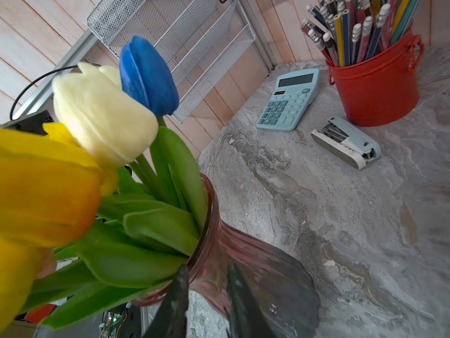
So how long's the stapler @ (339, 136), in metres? 0.094 m.
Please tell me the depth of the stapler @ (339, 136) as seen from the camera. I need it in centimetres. 31.5 cm.
